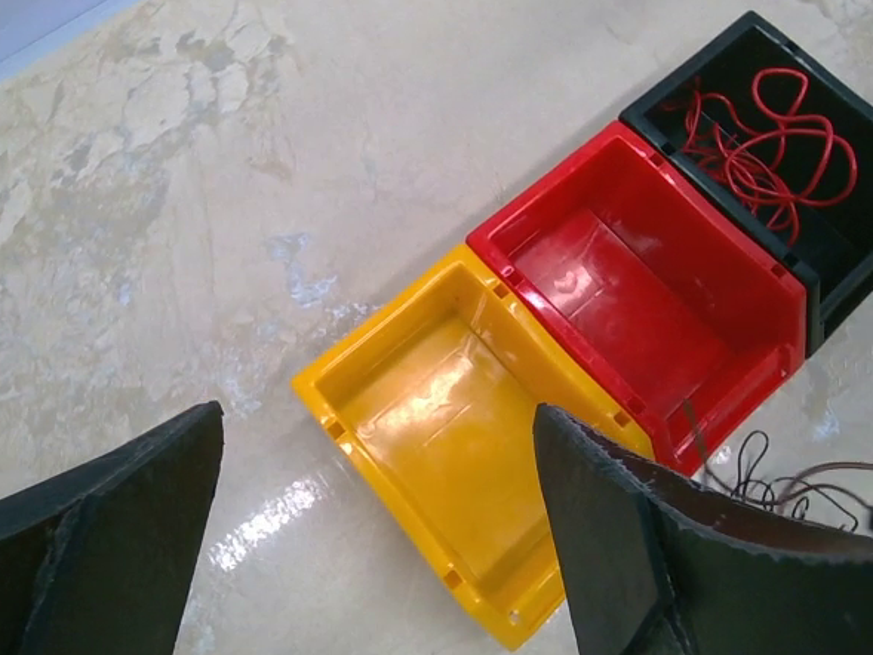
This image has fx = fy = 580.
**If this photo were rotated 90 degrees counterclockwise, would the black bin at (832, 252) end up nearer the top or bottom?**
top

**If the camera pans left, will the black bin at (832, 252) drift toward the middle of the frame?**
no

